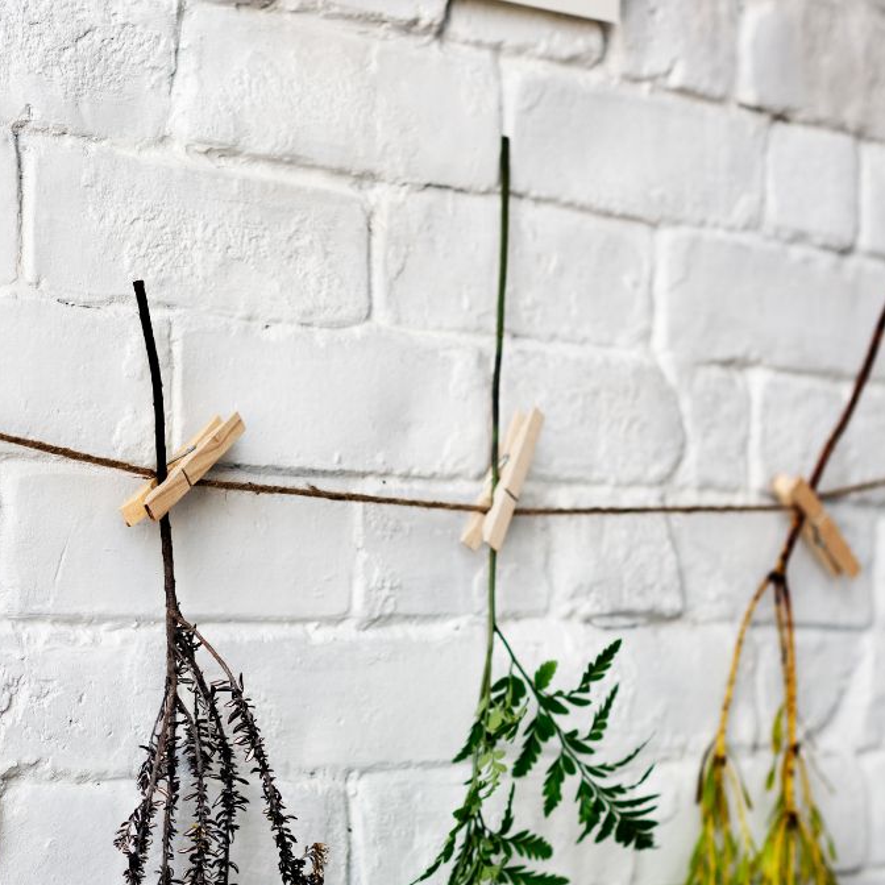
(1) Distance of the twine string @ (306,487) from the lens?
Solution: 1034 mm
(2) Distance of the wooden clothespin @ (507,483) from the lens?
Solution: 1063 mm
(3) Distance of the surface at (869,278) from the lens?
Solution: 1198 mm
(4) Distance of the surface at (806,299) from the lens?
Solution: 1176 mm
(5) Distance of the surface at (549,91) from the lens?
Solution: 1093 mm
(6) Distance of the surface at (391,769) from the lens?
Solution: 1066 mm
